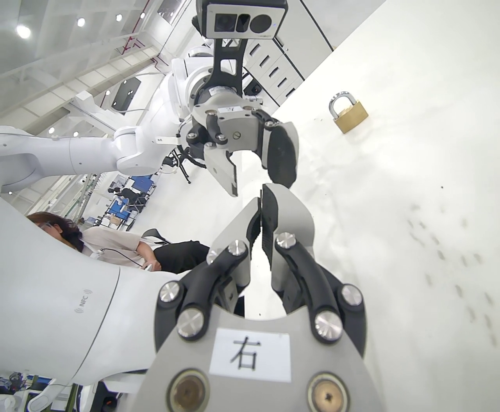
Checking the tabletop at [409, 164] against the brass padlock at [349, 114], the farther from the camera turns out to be the brass padlock.
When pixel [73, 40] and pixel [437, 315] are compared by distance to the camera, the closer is pixel [437, 315].
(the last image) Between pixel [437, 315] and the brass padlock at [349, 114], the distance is 26.5 cm.
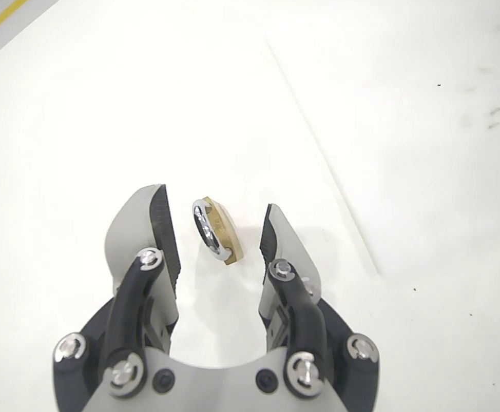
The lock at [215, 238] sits 12.8 cm from the camera.
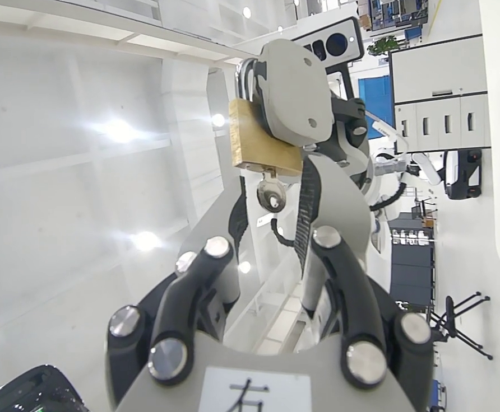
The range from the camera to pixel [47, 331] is 356.9 cm.
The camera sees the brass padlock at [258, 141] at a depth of 12.4 cm.
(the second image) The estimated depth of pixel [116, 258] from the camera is 8.3 cm.
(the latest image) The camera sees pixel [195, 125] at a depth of 415.1 cm.
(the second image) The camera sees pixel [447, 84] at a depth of 17.5 cm.
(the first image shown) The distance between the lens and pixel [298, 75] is 192.5 cm.
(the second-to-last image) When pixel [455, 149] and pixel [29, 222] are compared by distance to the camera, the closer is pixel [455, 149].
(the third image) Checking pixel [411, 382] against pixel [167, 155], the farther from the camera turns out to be pixel [167, 155].
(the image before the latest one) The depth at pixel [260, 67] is 19.2 cm.
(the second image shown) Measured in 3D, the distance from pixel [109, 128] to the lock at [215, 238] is 15.2 cm.
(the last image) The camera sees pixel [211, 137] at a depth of 441.6 cm.
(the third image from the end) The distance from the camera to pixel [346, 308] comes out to 6.4 cm.
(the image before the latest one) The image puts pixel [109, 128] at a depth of 20.1 cm.
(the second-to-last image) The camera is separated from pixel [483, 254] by 16.4 cm.
